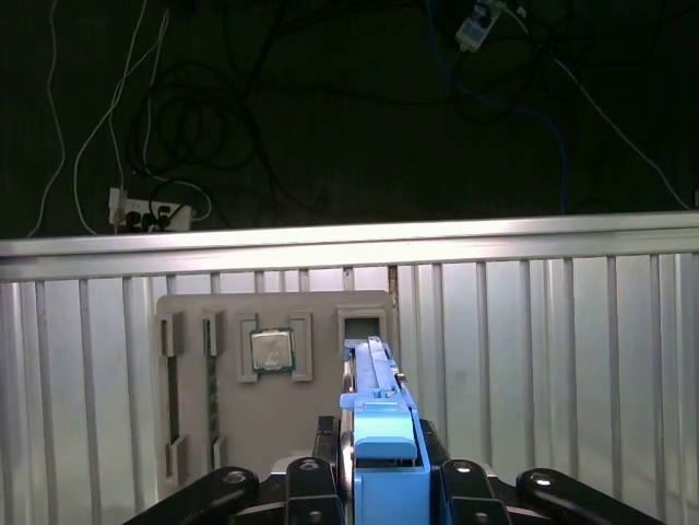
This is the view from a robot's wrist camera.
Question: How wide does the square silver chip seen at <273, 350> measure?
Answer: About 3.4 cm.

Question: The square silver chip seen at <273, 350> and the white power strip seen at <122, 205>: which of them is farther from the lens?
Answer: The white power strip.

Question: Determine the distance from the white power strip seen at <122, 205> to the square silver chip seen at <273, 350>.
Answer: About 103.4 cm.

